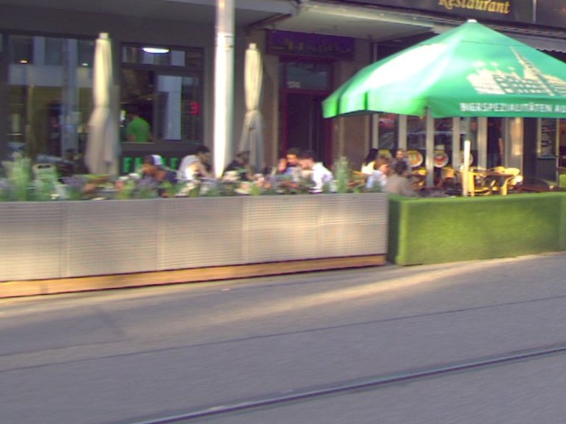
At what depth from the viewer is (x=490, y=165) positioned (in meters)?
17.0

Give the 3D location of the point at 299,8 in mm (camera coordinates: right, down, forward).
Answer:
(276, -3301, 12061)

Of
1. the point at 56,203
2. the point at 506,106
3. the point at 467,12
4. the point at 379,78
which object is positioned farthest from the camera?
the point at 467,12

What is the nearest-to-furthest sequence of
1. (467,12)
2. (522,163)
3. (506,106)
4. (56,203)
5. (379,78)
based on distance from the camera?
(56,203) → (506,106) → (379,78) → (467,12) → (522,163)

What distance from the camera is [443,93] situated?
9.29m

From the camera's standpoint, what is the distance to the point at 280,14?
1210cm

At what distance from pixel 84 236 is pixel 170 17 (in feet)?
21.6

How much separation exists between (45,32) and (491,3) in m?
8.08

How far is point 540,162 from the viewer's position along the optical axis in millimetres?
16963

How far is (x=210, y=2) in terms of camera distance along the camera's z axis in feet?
38.7

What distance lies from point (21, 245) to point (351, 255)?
12.3ft

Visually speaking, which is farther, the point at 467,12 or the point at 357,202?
the point at 467,12

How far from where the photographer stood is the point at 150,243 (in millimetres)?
8121

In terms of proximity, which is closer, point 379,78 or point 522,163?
point 379,78

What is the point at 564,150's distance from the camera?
65.8 feet

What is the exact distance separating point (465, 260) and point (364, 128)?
6369mm

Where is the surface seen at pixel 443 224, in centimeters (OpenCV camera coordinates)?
(215, 18, 955)

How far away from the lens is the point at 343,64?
14.8m

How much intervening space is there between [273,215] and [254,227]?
0.25m

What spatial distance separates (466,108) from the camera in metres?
9.40

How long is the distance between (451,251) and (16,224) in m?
5.30

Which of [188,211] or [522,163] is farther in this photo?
[522,163]

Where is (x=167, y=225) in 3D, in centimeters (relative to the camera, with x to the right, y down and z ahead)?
(-123, 13, 815)
